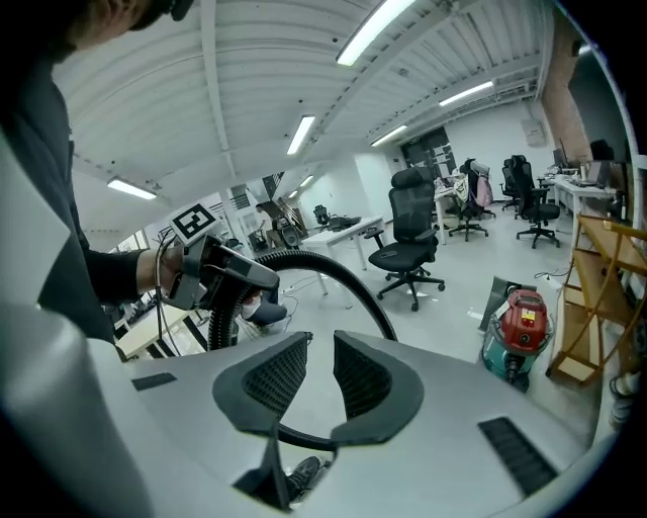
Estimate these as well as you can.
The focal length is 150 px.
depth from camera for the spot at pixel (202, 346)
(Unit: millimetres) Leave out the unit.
1083
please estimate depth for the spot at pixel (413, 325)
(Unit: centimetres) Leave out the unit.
104.7
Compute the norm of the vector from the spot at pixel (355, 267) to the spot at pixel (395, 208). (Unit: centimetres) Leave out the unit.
124.1
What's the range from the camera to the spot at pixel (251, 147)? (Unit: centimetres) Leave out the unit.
260.6
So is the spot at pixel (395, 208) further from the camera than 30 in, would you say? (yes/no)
Yes.
